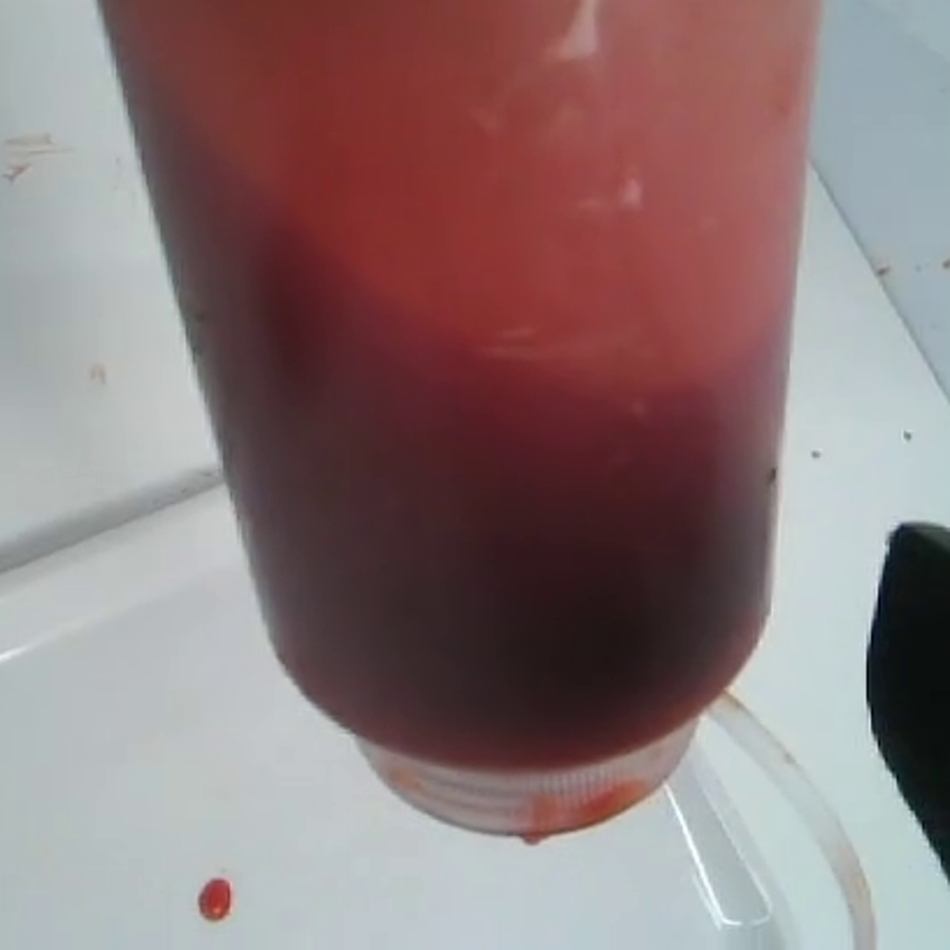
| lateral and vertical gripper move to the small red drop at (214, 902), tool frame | left: 42 millimetres, then down: 151 millimetres |
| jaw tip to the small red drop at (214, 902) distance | 194 millimetres |
